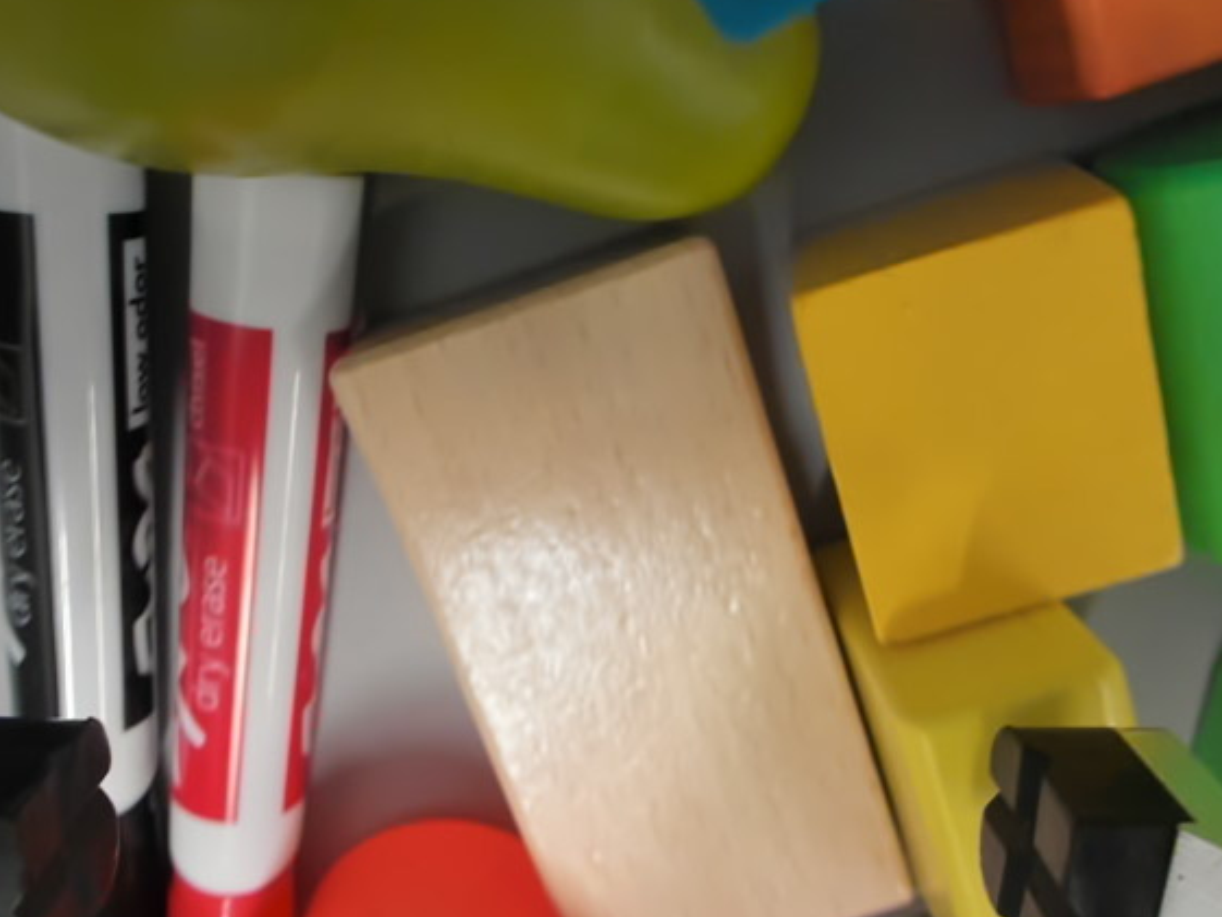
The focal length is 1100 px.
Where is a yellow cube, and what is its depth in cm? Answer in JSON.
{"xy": [972, 329], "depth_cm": 10.9}
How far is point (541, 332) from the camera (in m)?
0.120
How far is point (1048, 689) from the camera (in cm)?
10.8
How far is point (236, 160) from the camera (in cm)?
9.5
